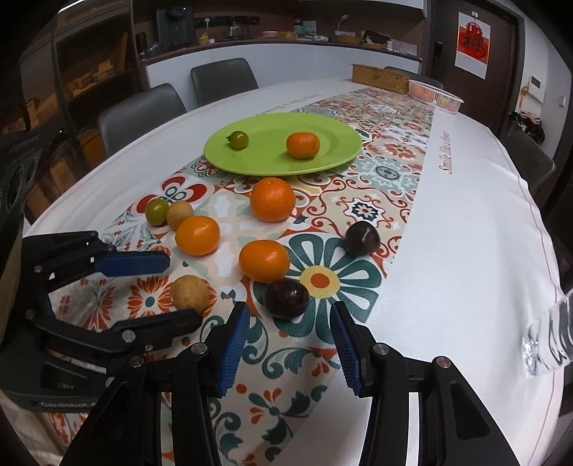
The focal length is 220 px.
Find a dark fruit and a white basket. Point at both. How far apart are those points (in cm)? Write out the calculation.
Dark fruit: pixel (285, 296), depth ≈ 12.9 cm
White basket: pixel (424, 93), depth ≈ 60.9 cm
Difference across the image ≈ 85.8 cm
Depth difference = 60.9 − 12.9 = 48.0 cm
Straight-line distance = √(difference across the image² + depth difference²) = √(85.8² + 48.0²) = 98.3 cm
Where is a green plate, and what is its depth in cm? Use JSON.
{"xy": [265, 157], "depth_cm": 26.7}
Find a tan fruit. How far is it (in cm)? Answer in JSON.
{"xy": [179, 211], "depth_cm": 18.4}
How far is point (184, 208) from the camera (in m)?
0.187
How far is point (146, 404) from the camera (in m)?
0.045
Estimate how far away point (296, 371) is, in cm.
11.9
